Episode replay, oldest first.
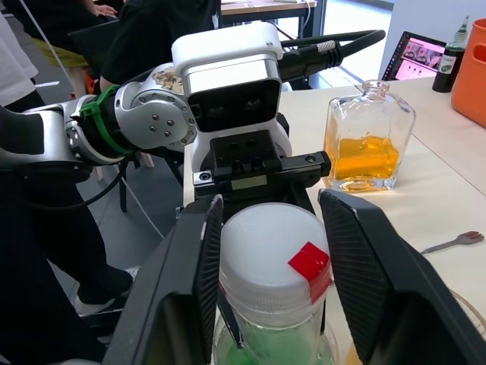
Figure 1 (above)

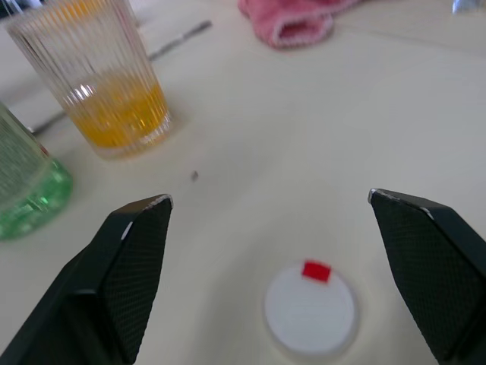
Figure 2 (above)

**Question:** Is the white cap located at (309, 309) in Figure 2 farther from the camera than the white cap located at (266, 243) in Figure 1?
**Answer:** yes

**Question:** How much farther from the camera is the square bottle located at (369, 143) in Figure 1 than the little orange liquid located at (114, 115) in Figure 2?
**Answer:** 6.4 in

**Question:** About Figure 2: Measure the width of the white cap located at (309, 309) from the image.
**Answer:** 1.4 in

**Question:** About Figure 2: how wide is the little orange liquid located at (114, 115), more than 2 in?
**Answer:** yes

